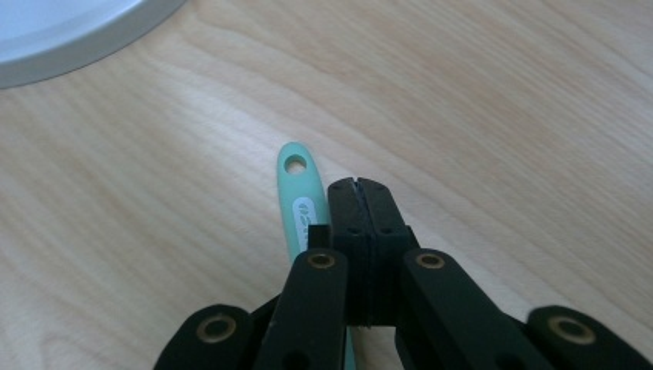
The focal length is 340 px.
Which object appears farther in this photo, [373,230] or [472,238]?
[472,238]

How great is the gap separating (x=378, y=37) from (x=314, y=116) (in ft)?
0.14

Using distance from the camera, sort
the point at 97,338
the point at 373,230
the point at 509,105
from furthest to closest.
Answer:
the point at 509,105, the point at 97,338, the point at 373,230

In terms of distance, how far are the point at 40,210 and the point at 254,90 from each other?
0.09 meters

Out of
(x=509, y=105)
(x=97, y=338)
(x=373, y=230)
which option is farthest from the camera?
(x=509, y=105)

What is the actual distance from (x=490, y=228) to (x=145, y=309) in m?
0.12

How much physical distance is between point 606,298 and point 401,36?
118 mm

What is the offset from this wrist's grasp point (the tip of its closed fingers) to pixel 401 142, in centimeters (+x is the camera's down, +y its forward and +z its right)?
(-2.2, 1.0, 1.9)

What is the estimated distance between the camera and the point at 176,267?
0.362 ft

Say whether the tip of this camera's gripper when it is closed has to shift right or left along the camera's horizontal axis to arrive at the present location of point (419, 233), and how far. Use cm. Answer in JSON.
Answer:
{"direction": "right", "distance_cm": 2.3}

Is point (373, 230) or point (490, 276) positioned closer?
point (373, 230)

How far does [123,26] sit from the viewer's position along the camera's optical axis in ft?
0.43

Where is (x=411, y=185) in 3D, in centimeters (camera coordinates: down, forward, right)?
(0.0, 11.8, 3.0)

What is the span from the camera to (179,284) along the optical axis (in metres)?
0.11

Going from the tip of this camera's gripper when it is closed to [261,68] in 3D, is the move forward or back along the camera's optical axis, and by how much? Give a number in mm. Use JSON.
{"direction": "forward", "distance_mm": 20}

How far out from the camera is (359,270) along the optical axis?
0.08 m

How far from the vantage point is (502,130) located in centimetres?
12.4

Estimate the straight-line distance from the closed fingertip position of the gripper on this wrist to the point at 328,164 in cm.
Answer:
1.8

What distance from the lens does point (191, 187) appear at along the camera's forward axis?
0.12m

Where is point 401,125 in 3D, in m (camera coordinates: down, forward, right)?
(-0.022, 0.125, 0.028)

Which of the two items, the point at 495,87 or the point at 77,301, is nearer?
the point at 77,301

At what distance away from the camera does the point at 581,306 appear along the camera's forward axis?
10.6 cm

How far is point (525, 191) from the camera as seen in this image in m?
0.12

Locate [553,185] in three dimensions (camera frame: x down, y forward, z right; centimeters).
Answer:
(0.0, 11.8, 8.1)

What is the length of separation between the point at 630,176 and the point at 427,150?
0.07 meters

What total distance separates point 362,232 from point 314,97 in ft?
0.23

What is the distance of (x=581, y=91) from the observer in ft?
0.42
